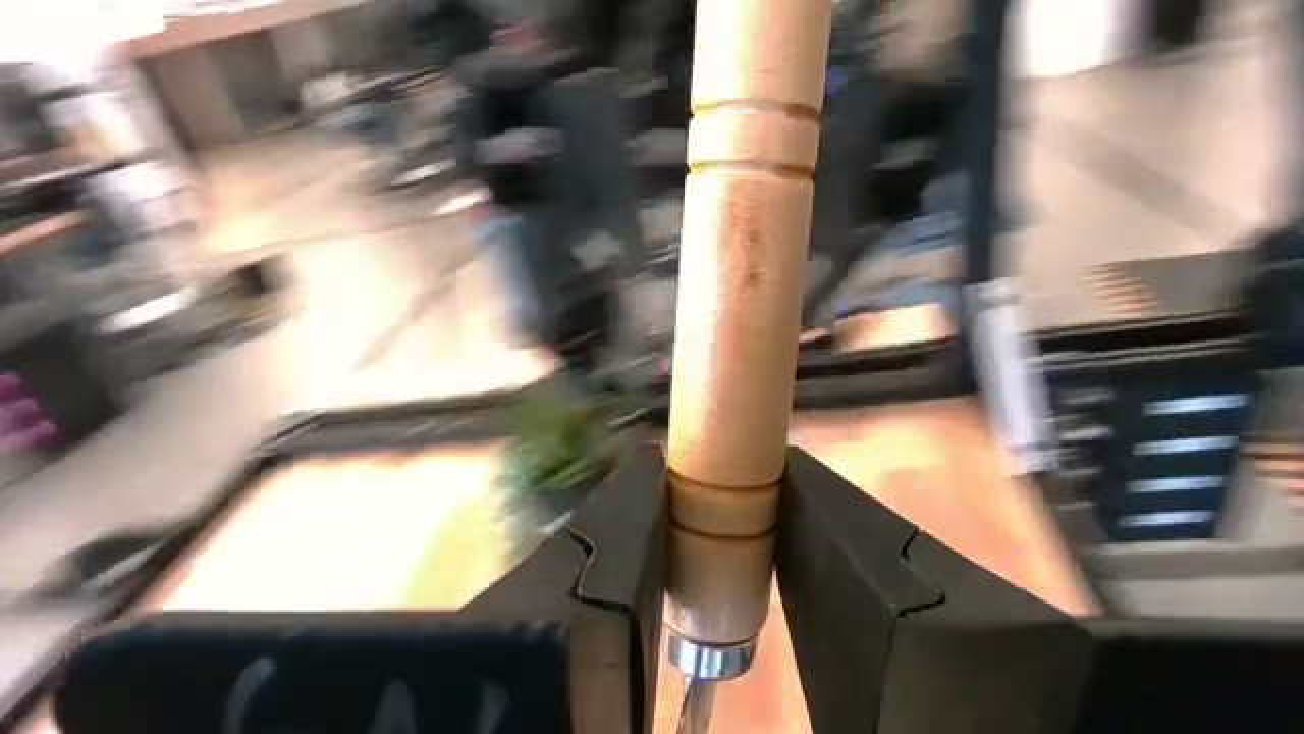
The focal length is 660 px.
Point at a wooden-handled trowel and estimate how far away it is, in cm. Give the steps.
Position in the image: (744, 266)
Endpoints: (672, 360), (794, 368)
Apparent size = √((794 - 672)² + (368 - 360)²) = 122 px
True size ≈ 1.7 cm
Distance from the camera = focal length × true size / apparent size = 660 × 1.7 / 122 = 9.2 cm
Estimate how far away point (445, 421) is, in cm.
74.3
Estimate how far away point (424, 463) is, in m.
0.701
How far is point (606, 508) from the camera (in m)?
0.081
